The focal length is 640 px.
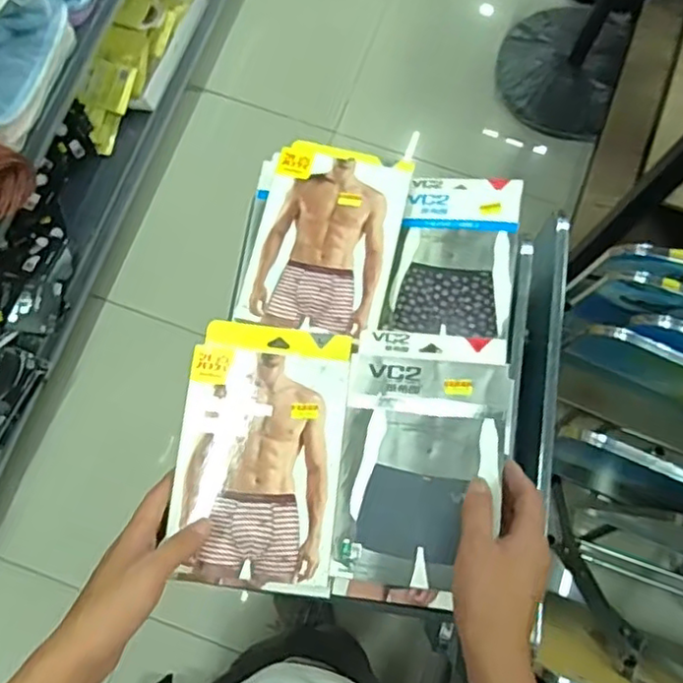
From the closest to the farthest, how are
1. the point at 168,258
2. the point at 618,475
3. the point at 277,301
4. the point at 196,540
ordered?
1. the point at 196,540
2. the point at 277,301
3. the point at 618,475
4. the point at 168,258

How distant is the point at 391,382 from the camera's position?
0.537 m

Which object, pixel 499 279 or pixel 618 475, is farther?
pixel 618 475

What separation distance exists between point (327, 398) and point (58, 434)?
1268 millimetres

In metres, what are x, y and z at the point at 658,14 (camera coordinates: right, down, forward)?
(0.746, -0.769, 1.508)

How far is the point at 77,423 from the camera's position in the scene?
5.308ft

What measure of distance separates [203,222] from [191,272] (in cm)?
17.7

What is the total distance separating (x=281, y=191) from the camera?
0.627 metres

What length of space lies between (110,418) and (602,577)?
4.100 feet

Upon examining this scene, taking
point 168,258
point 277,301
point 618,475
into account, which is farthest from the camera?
point 168,258

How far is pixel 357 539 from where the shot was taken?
20.24 inches

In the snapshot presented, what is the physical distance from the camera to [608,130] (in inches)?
59.84

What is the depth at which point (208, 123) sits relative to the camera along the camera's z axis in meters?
2.051

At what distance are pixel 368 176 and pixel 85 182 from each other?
1087 millimetres

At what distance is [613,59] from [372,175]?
4.490ft

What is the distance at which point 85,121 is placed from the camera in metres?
1.472

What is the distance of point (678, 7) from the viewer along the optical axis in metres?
1.465

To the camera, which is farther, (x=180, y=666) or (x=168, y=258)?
(x=168, y=258)

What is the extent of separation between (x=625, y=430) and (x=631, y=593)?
37.3 cm

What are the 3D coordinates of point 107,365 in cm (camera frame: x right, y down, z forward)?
(-59.9, 6.2, 164.4)

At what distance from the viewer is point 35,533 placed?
1562 mm

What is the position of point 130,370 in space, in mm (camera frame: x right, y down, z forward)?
(-552, 76, 1676)
